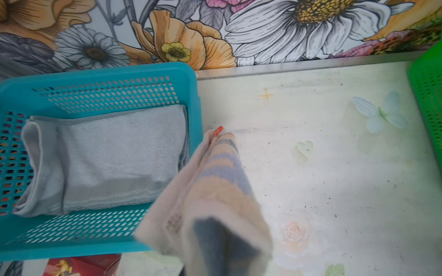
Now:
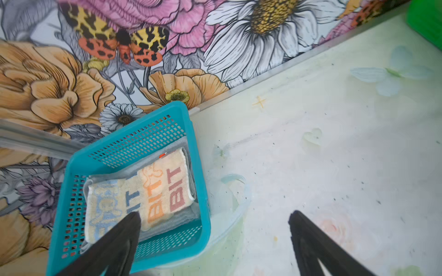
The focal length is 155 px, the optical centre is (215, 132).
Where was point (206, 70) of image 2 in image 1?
[224, 36]
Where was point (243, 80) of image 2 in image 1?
[254, 62]
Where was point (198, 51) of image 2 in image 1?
[227, 9]
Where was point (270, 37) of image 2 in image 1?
[304, 30]
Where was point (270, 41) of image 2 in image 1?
[301, 34]
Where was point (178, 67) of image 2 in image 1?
[194, 17]
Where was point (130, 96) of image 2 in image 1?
[114, 26]
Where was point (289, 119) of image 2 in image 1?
[289, 124]
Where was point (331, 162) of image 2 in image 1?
[312, 175]
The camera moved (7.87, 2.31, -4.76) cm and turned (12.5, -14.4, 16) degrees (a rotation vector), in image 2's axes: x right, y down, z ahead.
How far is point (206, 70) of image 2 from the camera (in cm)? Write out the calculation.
In image 1: (224, 36)
Lens distortion: small, but non-square pixels can throw off triangulation
Estimated depth: about 38.0 cm
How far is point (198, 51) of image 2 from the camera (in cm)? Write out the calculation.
In image 1: (227, 9)
Lens distortion: small, but non-square pixels can throw off triangulation
Estimated depth: about 33.5 cm
